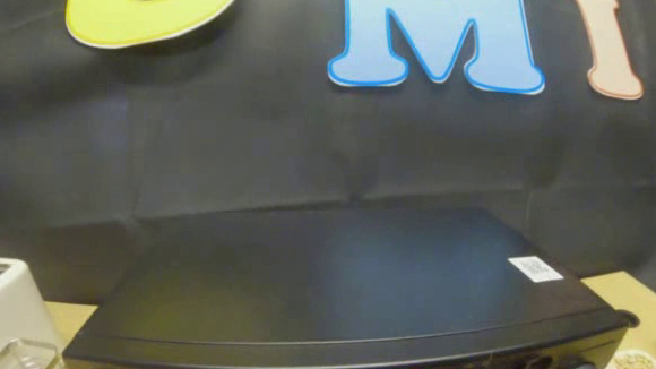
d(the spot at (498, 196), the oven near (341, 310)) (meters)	0.435
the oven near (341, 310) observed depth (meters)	0.190
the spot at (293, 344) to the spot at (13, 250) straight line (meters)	0.611
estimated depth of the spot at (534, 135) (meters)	0.517
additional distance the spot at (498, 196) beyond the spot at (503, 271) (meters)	0.301
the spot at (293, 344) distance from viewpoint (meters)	0.158
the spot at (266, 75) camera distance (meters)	0.465
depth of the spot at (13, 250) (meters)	0.447
